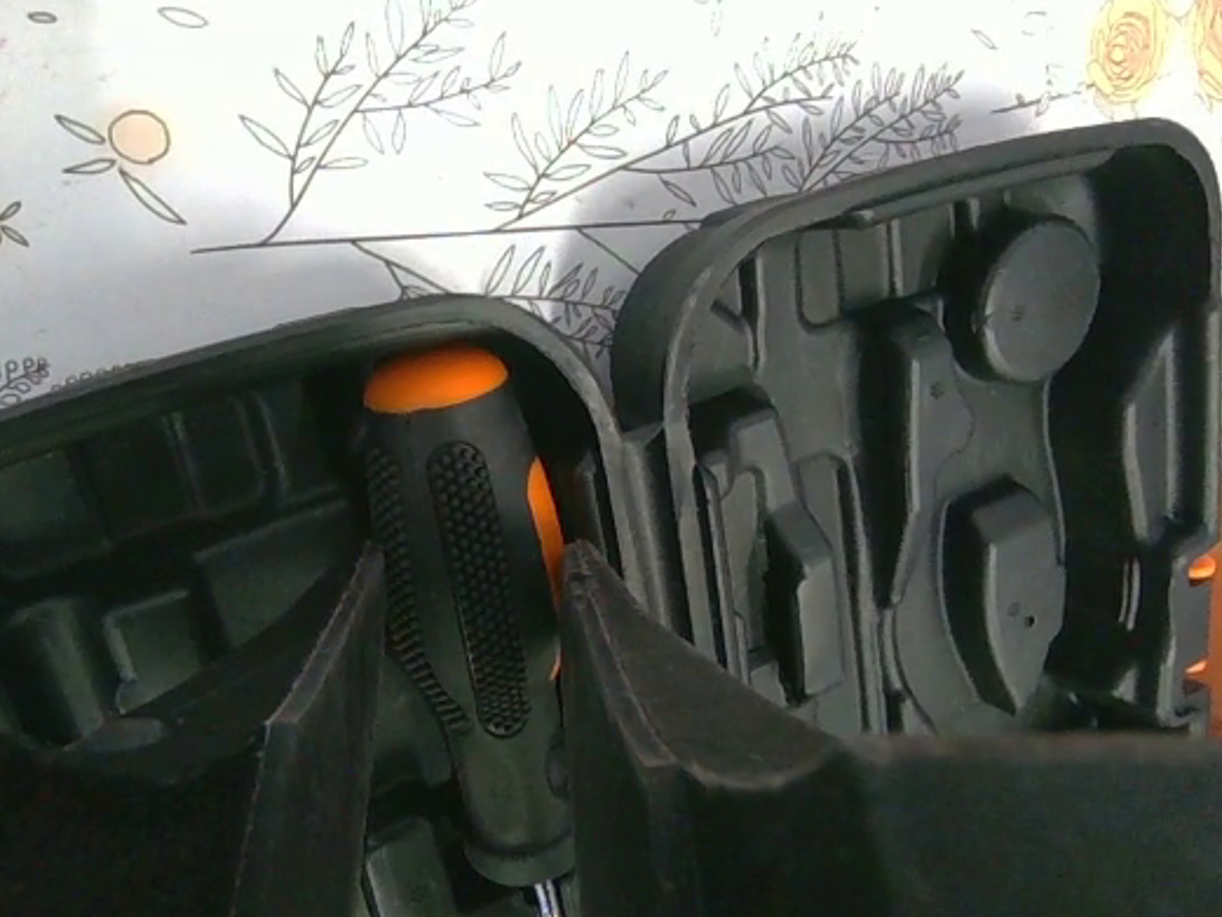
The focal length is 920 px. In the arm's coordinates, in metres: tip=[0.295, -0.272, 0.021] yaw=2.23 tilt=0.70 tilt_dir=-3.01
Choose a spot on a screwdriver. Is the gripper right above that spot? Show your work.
Screwdriver: pixel (467, 531)
Going straight down, the gripper lands at: (468, 563)
Error right in the image ≈ -0.006 m
Error up in the image ≈ 0.011 m
Image right, in the arm's axes = (cos(yaw), sin(yaw)) = (cos(2.23), sin(2.23)) = (-0.612, 0.790)
Image up, in the arm's axes = (-sin(yaw), cos(yaw)) = (-0.790, -0.612)
Move = error right × image right + error up × image up = -0.006 × (-0.612, 0.790) + 0.011 × (-0.790, -0.612) = (-0.005, -0.011) m
New position = tip + move = (0.295, -0.272) + (-0.005, -0.011) = (0.290, -0.283) m
Distance to move = √((-0.005)² + (-0.011)²) = 0.012 m
Lined up (within 0.02 m)? 0.012 < 0.02, so yes
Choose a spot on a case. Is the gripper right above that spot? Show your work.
Case: pixel (899, 465)
Going straight down, the gripper lands at: (468, 563)
Error right in the image ≈ 0.100 m
Error up in the image ≈ 0.002 m
Image right, in the arm's axes = (cos(yaw), sin(yaw)) = (cos(2.23), sin(2.23)) = (-0.612, 0.790)
Image up, in the arm's axes = (-sin(yaw), cos(yaw)) = (-0.790, -0.612)
Move = error right × image right + error up × image up = 0.100 × (-0.612, 0.790) + 0.002 × (-0.790, -0.612) = (-0.063, 0.078) m
New position = tip + move = (0.295, -0.272) + (-0.063, 0.078) = (0.232, -0.194) m
Distance to move = √((-0.063)² + 0.078²) = 0.100 m
Lined up (within 0.02 m)? 0.100 ≥ 0.02, so no
